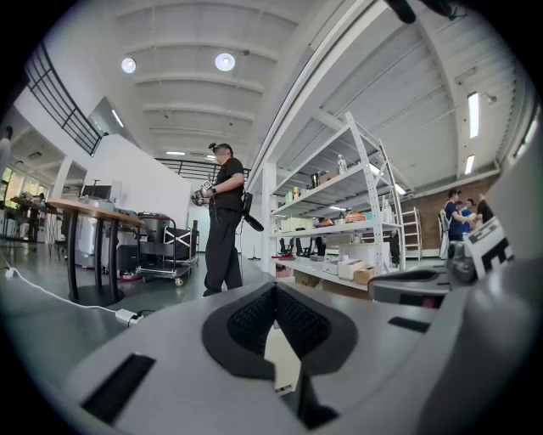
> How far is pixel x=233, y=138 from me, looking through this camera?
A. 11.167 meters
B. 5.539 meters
B.
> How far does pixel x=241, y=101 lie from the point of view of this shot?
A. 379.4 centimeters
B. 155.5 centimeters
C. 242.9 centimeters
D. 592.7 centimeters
A.
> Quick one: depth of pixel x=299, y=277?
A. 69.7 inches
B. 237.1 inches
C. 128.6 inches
A.
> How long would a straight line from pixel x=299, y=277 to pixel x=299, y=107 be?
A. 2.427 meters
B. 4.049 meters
A.
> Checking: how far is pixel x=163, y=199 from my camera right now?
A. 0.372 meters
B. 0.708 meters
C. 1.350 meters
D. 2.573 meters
D.
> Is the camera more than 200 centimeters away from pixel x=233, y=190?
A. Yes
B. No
B.
